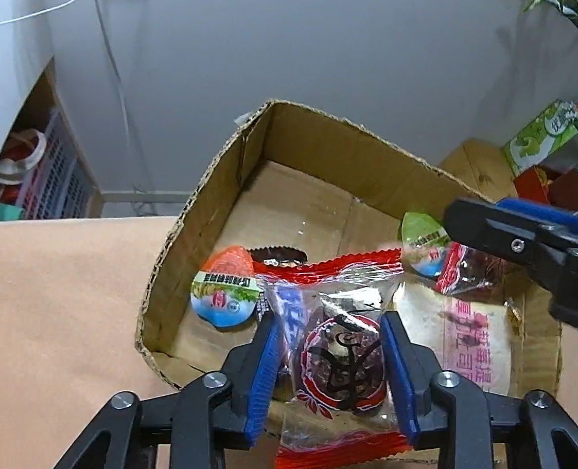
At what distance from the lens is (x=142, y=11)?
373 millimetres

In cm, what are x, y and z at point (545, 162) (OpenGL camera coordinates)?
(65.0, 19.3, -59.8)

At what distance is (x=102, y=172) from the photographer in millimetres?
757

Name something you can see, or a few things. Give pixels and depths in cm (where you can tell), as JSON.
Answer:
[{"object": "red-wrapped snack", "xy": [466, 265], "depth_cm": 18.2}, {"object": "clear red-edged snack packet", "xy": [340, 360]}, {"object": "tan table cover", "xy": [29, 333]}, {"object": "cardboard box", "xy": [213, 184], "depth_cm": 15.9}]

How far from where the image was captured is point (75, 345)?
0.515 ft

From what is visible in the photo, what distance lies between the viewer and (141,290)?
181mm

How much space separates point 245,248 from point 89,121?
625 mm

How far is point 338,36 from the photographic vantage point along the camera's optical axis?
456 mm

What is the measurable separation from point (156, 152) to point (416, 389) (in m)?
0.779

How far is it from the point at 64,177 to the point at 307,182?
2.183 feet

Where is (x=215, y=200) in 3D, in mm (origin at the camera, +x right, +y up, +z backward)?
(-42, 19, -174)

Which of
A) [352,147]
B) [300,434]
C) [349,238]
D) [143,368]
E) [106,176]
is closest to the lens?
[300,434]

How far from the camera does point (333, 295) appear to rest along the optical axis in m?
0.103

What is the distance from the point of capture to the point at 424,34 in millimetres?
435

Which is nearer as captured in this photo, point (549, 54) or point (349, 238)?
point (349, 238)

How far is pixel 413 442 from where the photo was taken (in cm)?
5.8

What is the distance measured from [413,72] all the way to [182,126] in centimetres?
49.5

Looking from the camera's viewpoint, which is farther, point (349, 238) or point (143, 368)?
point (349, 238)
